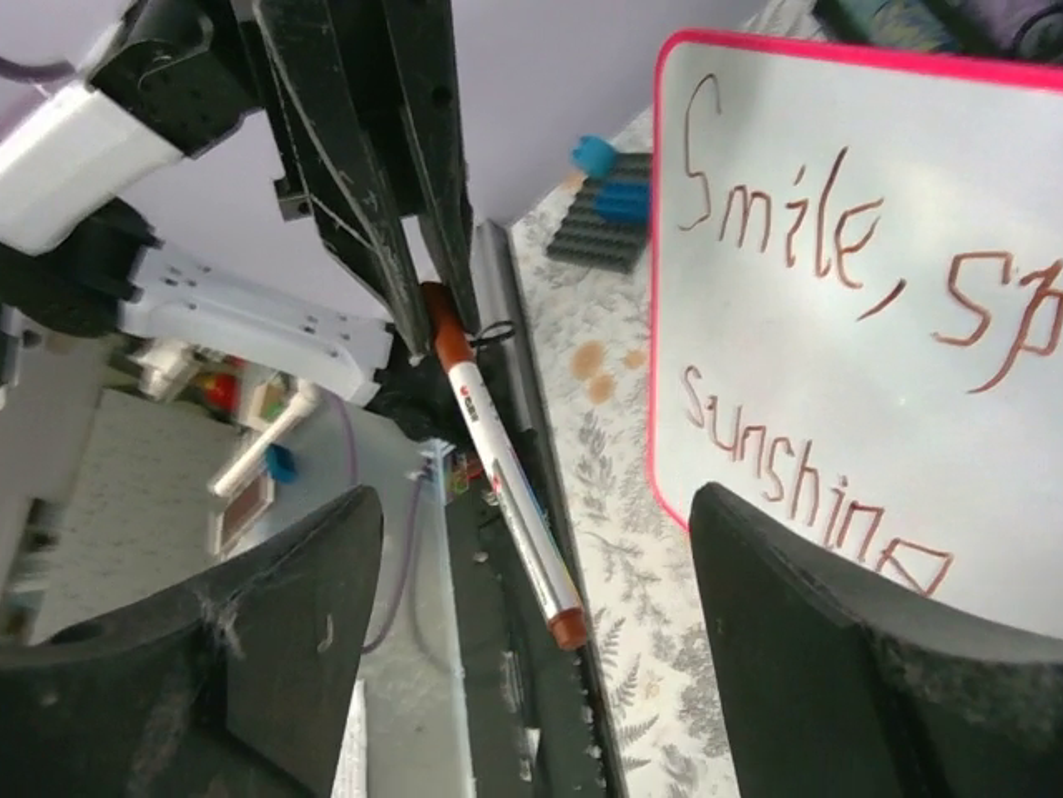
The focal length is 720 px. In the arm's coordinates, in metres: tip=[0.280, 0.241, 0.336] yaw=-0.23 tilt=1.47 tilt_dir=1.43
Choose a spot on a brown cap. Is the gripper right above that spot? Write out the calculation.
Brown cap: pixel (452, 344)
Spot straight below the gripper: (963, 710)
Gap right in the picture ≈ -0.061 m
Gap up in the picture ≈ 0.083 m
Picture right, in the arm's axes = (cos(yaw), sin(yaw)) = (cos(-0.23), sin(-0.23)) = (0.974, -0.228)
Picture up, in the arm's axes = (-sin(yaw), cos(yaw)) = (0.228, 0.974)
Move = gap right · picture right + gap up · picture up = -0.061 · (0.974, -0.228) + 0.083 · (0.228, 0.974) = (-0.040, 0.095) m
New position = tip + move = (0.280, 0.241) + (-0.040, 0.095) = (0.240, 0.336) m
Length of the move = √((-0.040)² + 0.095²) = 0.103 m
Lined up (within 0.02 m)? 0.103 ≥ 0.02, so no
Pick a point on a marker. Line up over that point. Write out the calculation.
Marker: pixel (560, 602)
Spot straight below the gripper: (963, 710)
Gap right in the picture ≈ -0.028 m
Gap up in the picture ≈ -0.008 m (measured parallel to the ground, though from here the point appears above the landing spot)
Picture right, in the arm's axes = (cos(yaw), sin(yaw)) = (cos(-0.23), sin(-0.23)) = (0.974, -0.228)
Picture up, in the arm's axes = (-sin(yaw), cos(yaw)) = (0.228, 0.974)
Move = gap right · picture right + gap up · picture up = -0.028 · (0.974, -0.228) + (-0.008) · (0.228, 0.974) = (-0.029, -0.001) m
New position = tip + move = (0.280, 0.241) + (-0.029, -0.001) = (0.251, 0.240) m
Length of the move = √((-0.029)² + (-0.001)²) = 0.029 m
Already lined up (within 0.02 m)? 0.029 ≥ 0.02, so no
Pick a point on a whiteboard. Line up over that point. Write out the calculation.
Whiteboard: pixel (945, 245)
Spot straight below the gripper: (963, 710)
Gap right in the picture ≈ 0.079 m (measured parallel to the ground, though from here the point appears left of the landing spot)
Gap up in the picture ≈ 0.116 m
Picture right, in the arm's axes = (cos(yaw), sin(yaw)) = (cos(-0.23), sin(-0.23)) = (0.974, -0.228)
Picture up, in the arm's axes = (-sin(yaw), cos(yaw)) = (0.228, 0.974)
Move = gap right · picture right + gap up · picture up = 0.079 · (0.974, -0.228) + 0.116 · (0.228, 0.974) = (0.103, 0.095) m
New position = tip + move = (0.280, 0.241) + (0.103, 0.095) = (0.383, 0.336) m
Length of the move = √(0.103² + 0.095²) = 0.140 m
Already lined up (within 0.02 m)? 0.140 ≥ 0.02, so no
